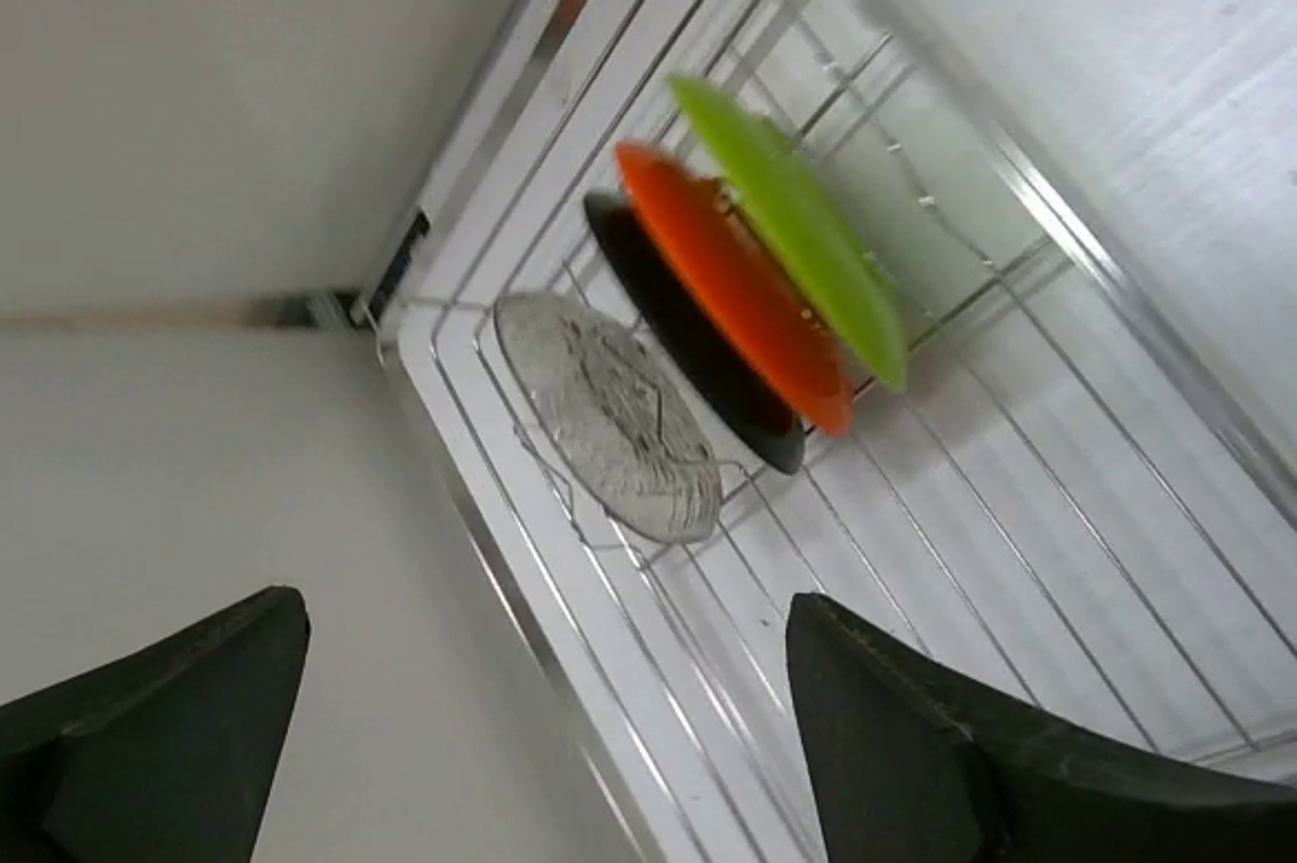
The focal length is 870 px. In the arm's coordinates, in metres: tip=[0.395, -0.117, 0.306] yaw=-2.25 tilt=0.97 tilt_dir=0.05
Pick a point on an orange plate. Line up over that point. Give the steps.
Orange plate: at (689, 217)
Spot straight below the gripper: (1067, 441)
Error right in the picture: about -0.089 m
Error up in the picture: about 0.083 m
Picture right, in the arm's axes = (cos(yaw), sin(yaw)) = (cos(-2.25), sin(-2.25)) = (-0.628, -0.778)
Picture up, in the arm's axes = (-sin(yaw), cos(yaw)) = (0.778, -0.628)
Move = error right * picture right + error up * picture up = -0.089 * (-0.628, -0.778) + 0.083 * (0.778, -0.628) = (0.120, 0.017) m
New position = tip + move = (0.395, -0.117) + (0.120, 0.017) = (0.515, -0.100) m
Distance to move = sqrt(0.120^2 + 0.017^2) = 0.121 m
Lined up before moving (within 0.02 m)? 0.121 >= 0.02, so no
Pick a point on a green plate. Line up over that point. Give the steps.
Green plate: at (789, 206)
Spot straight below the gripper: (1067, 441)
Error right in the picture: about -0.054 m
Error up in the picture: about 0.085 m
Picture right, in the arm's axes = (cos(yaw), sin(yaw)) = (cos(-2.25), sin(-2.25)) = (-0.628, -0.778)
Picture up, in the arm's axes = (-sin(yaw), cos(yaw)) = (0.778, -0.628)
Move = error right * picture right + error up * picture up = -0.054 * (-0.628, -0.778) + 0.085 * (0.778, -0.628) = (0.100, -0.011) m
New position = tip + move = (0.395, -0.117) + (0.100, -0.011) = (0.495, -0.128) m
Distance to move = sqrt(0.100^2 + (-0.011)^2) = 0.101 m
Lined up before moving (within 0.02 m)? 0.101 >= 0.02, so no
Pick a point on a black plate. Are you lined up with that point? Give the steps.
Black plate: at (738, 394)
Spot straight below the gripper: (1067, 441)
Error right in the picture: about -0.081 m
Error up in the picture: about 0.021 m
Picture right, in the arm's axes = (cos(yaw), sin(yaw)) = (cos(-2.25), sin(-2.25)) = (-0.628, -0.778)
Picture up, in the arm's axes = (-sin(yaw), cos(yaw)) = (0.778, -0.628)
Move = error right * picture right + error up * picture up = -0.081 * (-0.628, -0.778) + 0.021 * (0.778, -0.628) = (0.067, 0.050) m
New position = tip + move = (0.395, -0.117) + (0.067, 0.050) = (0.462, -0.067) m
Distance to move = sqrt(0.067^2 + 0.050^2) = 0.084 m
Lined up (within 0.02 m)? 0.084 >= 0.02, so no
